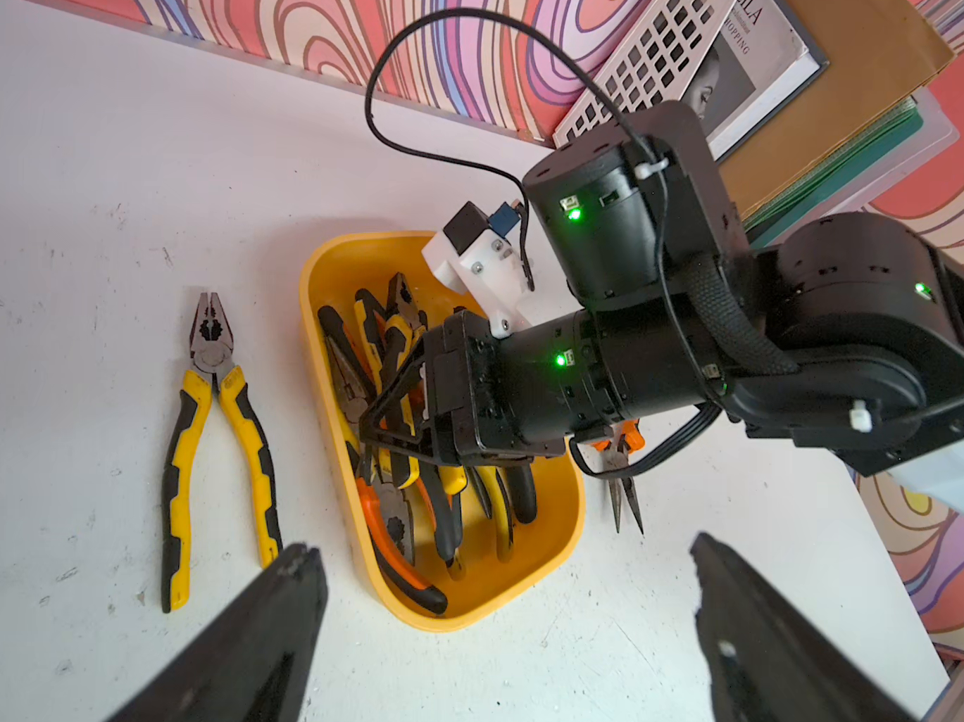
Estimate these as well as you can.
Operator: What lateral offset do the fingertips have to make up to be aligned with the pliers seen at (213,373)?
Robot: 18.4 cm left
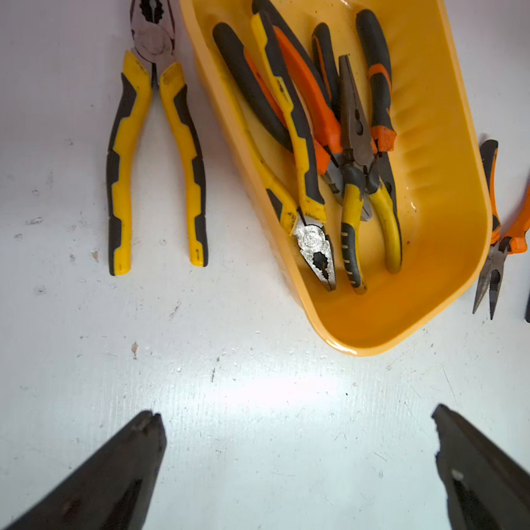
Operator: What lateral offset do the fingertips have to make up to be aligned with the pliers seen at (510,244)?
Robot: 22.3 cm right
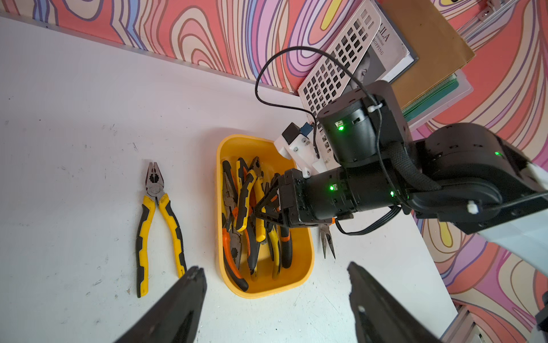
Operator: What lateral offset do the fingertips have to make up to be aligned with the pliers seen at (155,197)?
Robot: 18.0 cm left
